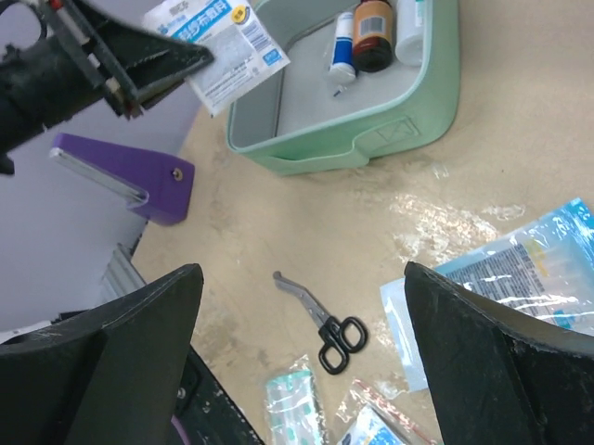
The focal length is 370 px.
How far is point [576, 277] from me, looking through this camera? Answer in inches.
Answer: 10.2 inches from the camera.
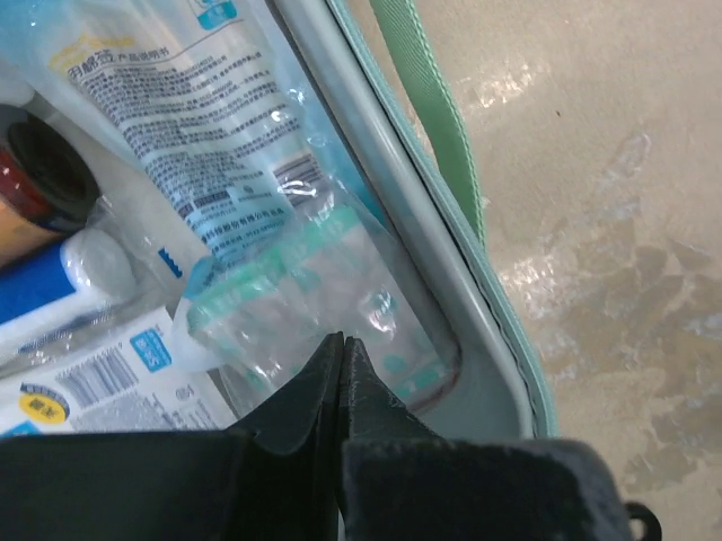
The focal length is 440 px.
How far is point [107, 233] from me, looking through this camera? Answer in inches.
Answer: 6.1 inches from the camera.
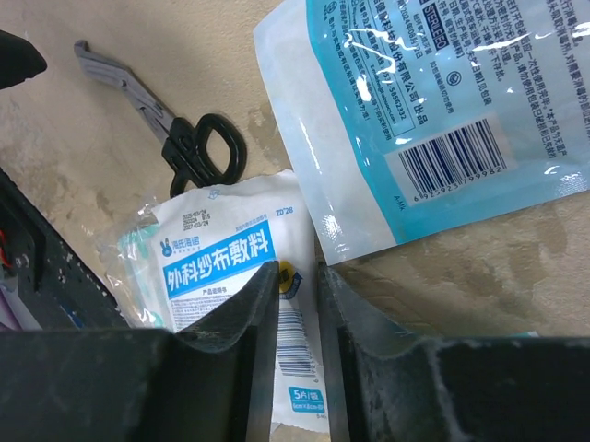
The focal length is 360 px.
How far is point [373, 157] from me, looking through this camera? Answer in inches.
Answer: 4.5 inches from the camera.
